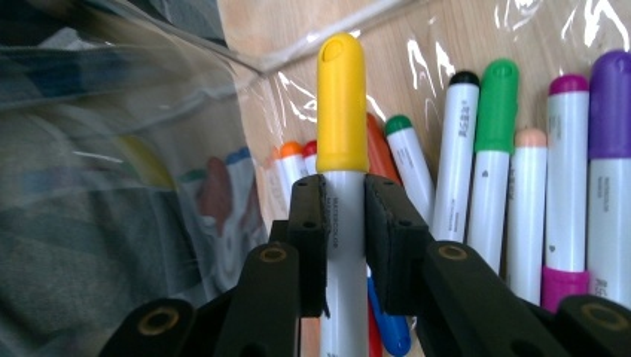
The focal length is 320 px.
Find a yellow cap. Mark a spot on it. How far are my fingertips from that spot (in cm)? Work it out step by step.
Where the fingertips would meet: at (340, 197), depth ≈ 11.2 cm
Yellow cap: at (341, 104), depth ≈ 12.0 cm
Ahead = object depth − fingertip depth = 12.0 − 11.2 = 0.8 cm
Right of the fingertips ≈ 0.1 cm
Down from the fingertips ≈ -3.4 cm
Distance = √(ahead² + right² + down²) = √(0.8² + 0.1² + (-3.4)²) = 3.5 cm
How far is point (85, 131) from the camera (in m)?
0.249
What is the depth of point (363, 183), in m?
0.116
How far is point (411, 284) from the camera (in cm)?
7.9
